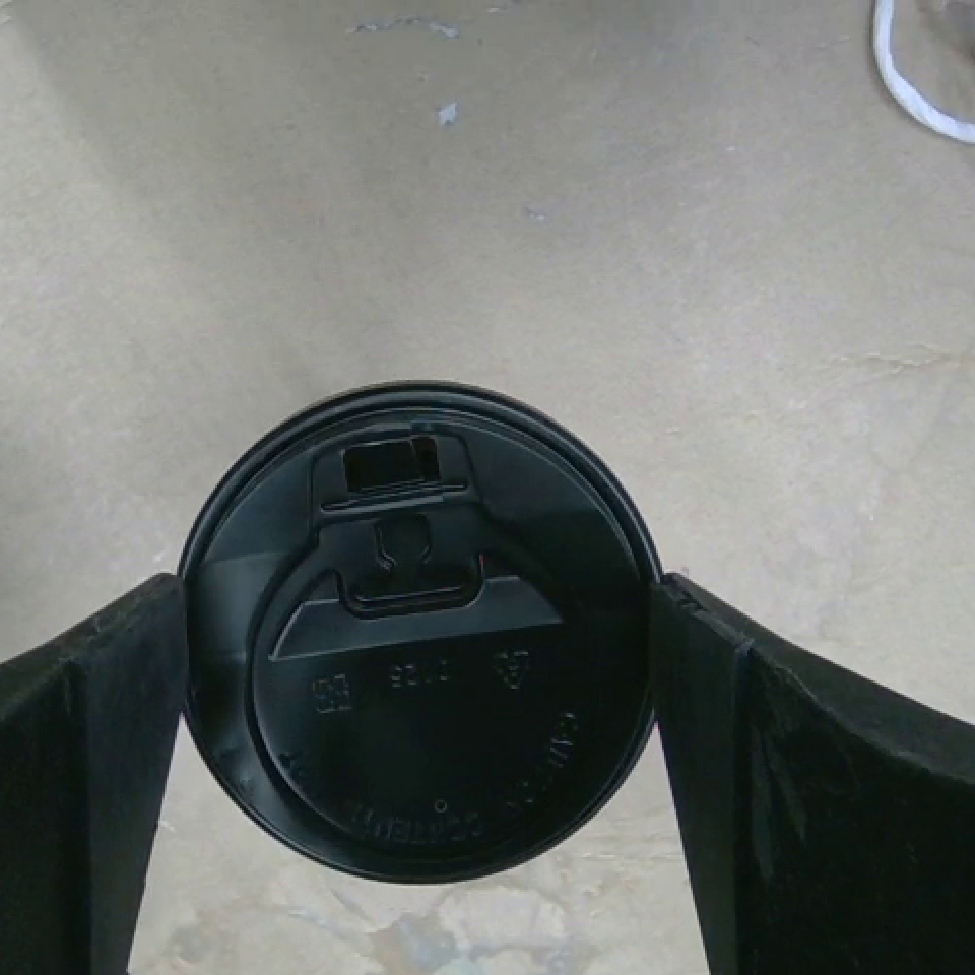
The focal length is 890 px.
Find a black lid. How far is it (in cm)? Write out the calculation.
Position in the image: (419, 557)
Edge pixels: (420, 384), (420, 880)
Apparent size = 880 - 384 = 496 px
Physical size ≈ 8.6 cm
Depth = focal length * physical size / apparent size = 890 * 8.6 / 496 = 15.4 cm
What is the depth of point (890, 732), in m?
0.081
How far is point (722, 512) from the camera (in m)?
0.272
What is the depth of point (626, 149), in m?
0.249
